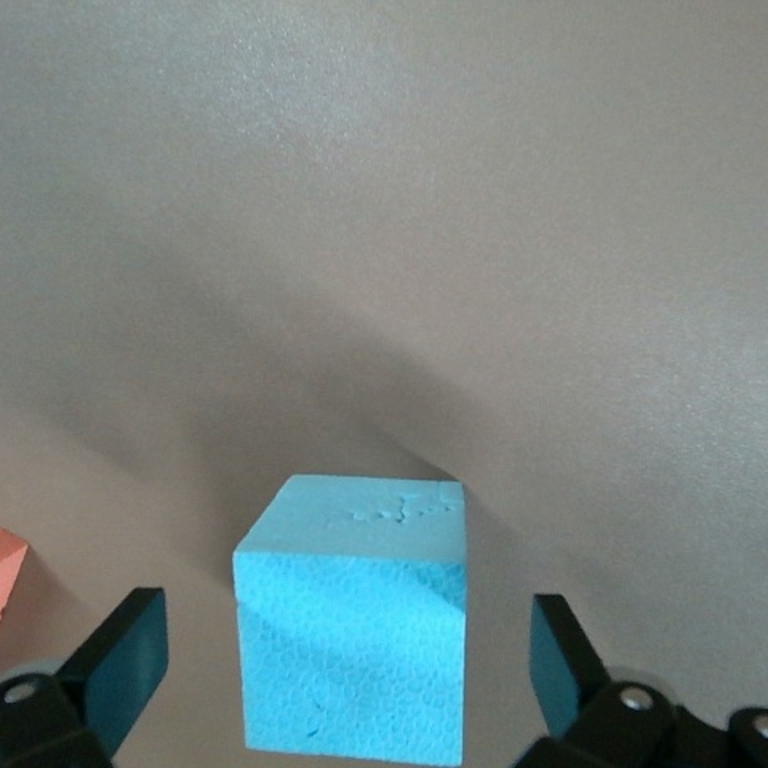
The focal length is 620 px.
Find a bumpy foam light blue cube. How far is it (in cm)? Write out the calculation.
Pixel: (349, 568)
Opposite edges: (238, 615), (464, 622)
Span in pixels = √((464 − 238)² + (622 − 615)²) = 226 px
True span ≈ 5.7 cm
Distance = focal length × true span / span in pixels = 620 × 5.7 / 226 = 15.6 cm
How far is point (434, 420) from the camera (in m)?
0.206
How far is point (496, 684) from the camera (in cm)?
22.4
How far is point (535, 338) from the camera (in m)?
0.197
